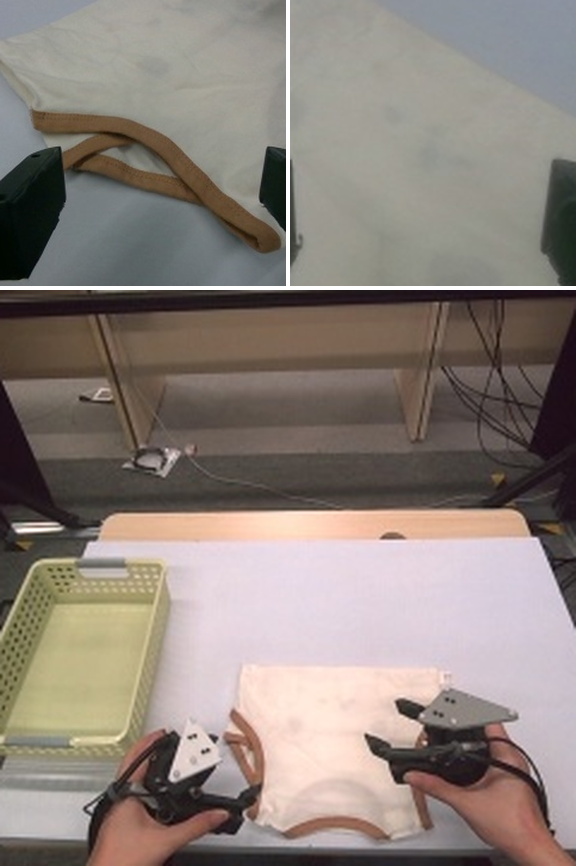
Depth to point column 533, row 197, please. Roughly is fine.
18 centimetres
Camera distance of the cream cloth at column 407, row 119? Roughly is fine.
21 centimetres
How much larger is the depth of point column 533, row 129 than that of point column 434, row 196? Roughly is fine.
3 centimetres
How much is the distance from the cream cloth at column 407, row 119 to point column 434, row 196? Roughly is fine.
5 centimetres
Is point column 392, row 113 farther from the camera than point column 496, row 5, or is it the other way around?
point column 496, row 5
